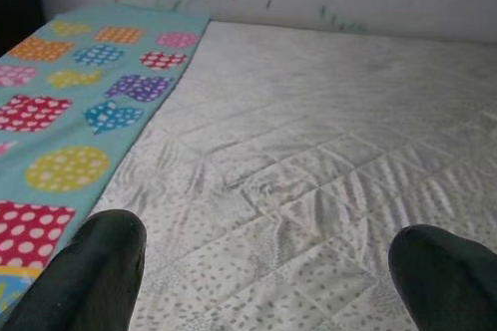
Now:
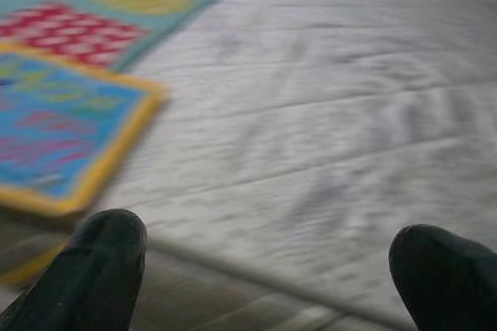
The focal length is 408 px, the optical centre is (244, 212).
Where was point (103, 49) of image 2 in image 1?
[44, 241]
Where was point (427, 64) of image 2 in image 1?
[303, 166]
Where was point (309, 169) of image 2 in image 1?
[203, 315]
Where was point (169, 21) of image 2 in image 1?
[92, 190]
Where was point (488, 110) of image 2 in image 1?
[347, 205]
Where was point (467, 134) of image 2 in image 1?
[326, 238]
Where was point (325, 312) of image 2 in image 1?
out of view
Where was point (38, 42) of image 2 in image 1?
out of view
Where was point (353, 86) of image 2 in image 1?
[240, 214]
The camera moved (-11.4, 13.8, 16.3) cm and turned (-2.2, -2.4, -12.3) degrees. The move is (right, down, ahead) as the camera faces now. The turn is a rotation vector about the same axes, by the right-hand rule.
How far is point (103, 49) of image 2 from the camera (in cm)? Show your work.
In image 1: (44, 241)
Lens distortion: small
Corrected for the turn = (44, 241) rotated by (2.2, 2.4, 12.3) degrees = (65, 184)
Parallax in y = 184 − 49 = 135 px
Pixels from centre = 184 − 212 = -28 px
Depth = (focal length × move down − pixels from centre × move ahead) / parallax = (408 × 13.8 − (-28) × 16.3) / 135 = (5630.4 − (-456.4)) / 135 = 6086.8 / 135 = 45.1 cm
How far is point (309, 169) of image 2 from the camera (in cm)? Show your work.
In image 1: (203, 315)
Lens distortion: small
Corrected for the turn = (203, 315) rotated by (2.2, 2.4, 12.3) degrees = (201, 289)
Parallax in y = 289 − 169 = 120 px
Pixels from centre = 289 − 212 = 77 px
Depth = (focal length × move down − pixels from centre × move ahead) / parallax = (408 × 13.8 − 77 × 16.3) / 120 = (5630.4 − 1255.1) / 120 = 4375.3 / 120 = 36.5 cm
